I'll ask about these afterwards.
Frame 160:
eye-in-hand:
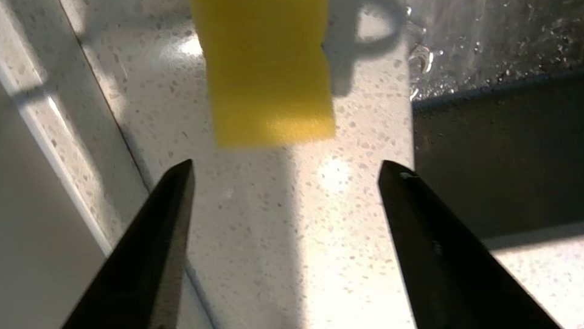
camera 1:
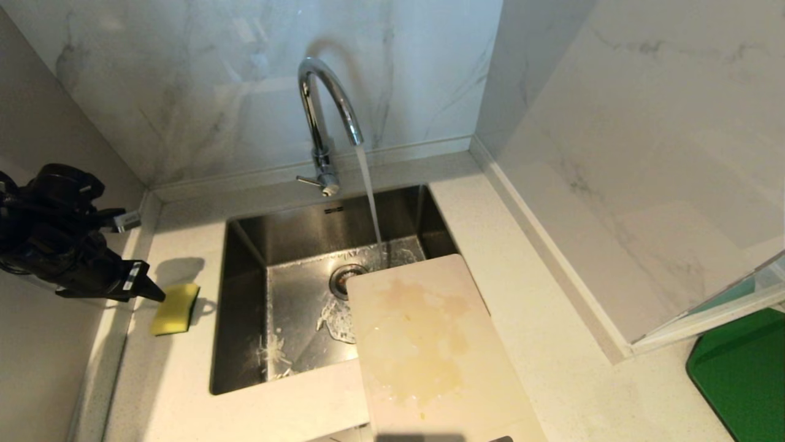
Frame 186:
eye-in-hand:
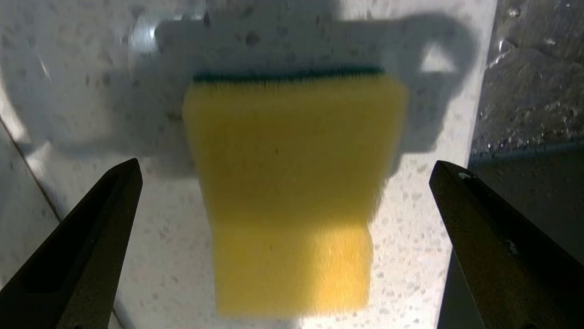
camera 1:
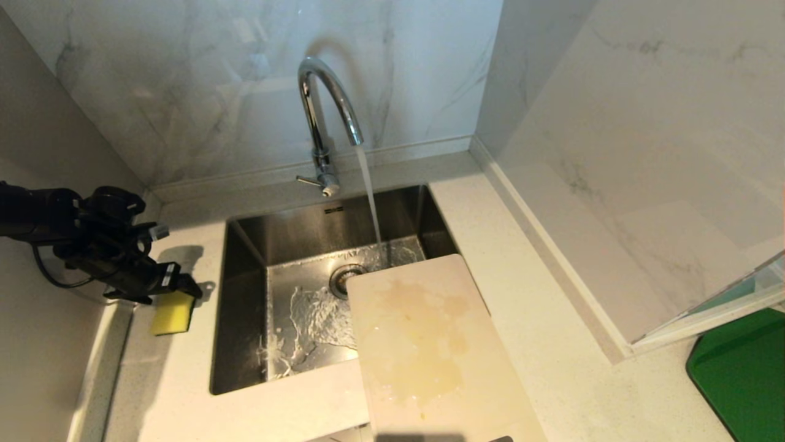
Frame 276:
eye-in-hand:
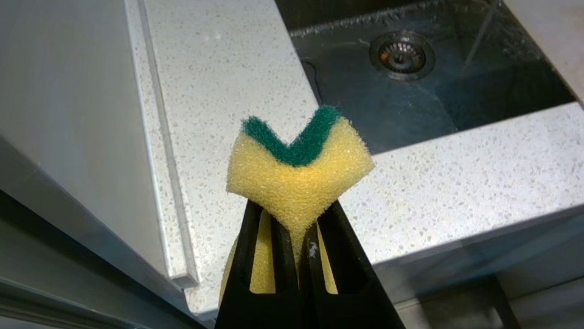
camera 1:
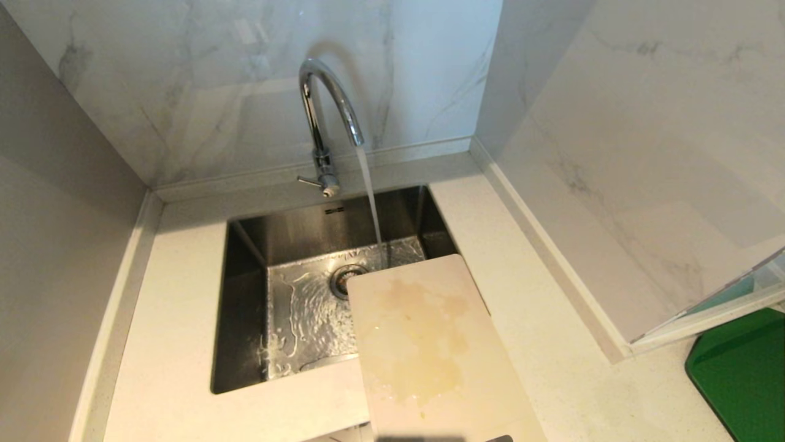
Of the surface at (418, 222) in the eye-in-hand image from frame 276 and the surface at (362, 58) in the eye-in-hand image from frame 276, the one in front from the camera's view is the surface at (418, 222) in the eye-in-hand image from frame 276.
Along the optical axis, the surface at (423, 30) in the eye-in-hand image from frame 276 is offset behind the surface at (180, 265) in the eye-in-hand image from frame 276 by 50.4 cm.
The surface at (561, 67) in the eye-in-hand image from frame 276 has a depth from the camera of 45.1 cm.
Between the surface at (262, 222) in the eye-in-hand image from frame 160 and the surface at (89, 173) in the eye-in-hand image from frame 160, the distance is 10.7 cm.
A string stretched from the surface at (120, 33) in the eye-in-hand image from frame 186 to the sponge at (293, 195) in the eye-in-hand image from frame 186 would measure 7.0 cm.
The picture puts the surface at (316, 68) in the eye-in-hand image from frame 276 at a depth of 75.3 cm.
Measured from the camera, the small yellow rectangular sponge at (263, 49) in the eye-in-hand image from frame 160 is 17.5 cm away.
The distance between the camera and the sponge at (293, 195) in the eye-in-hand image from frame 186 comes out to 12.5 cm.
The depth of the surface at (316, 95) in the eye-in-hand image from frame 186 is 11.1 cm.
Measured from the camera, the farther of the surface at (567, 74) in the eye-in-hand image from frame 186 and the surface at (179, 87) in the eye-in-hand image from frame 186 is the surface at (567, 74) in the eye-in-hand image from frame 186.
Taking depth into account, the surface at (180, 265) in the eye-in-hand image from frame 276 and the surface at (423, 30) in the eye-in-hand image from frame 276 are 68.7 cm apart.
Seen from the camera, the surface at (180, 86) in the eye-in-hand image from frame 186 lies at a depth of 12.4 cm.
